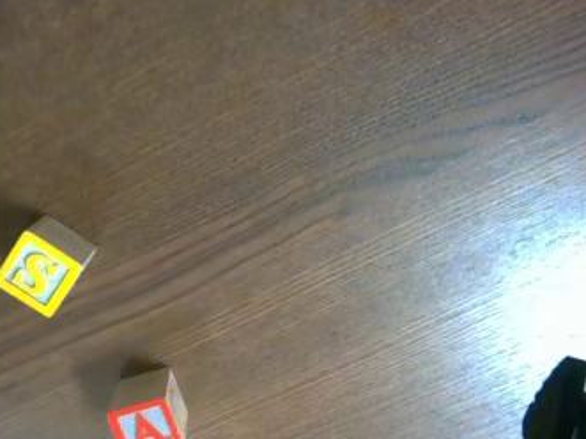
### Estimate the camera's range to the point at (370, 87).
Roughly 27.3 centimeters.

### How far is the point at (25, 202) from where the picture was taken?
Roughly 26.3 centimeters.

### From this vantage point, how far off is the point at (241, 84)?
Roughly 26.4 centimeters.

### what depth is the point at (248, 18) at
Roughly 25.8 centimeters.

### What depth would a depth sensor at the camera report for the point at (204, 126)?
Roughly 26.6 centimeters.

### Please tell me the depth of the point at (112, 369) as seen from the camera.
Roughly 28.9 centimeters.

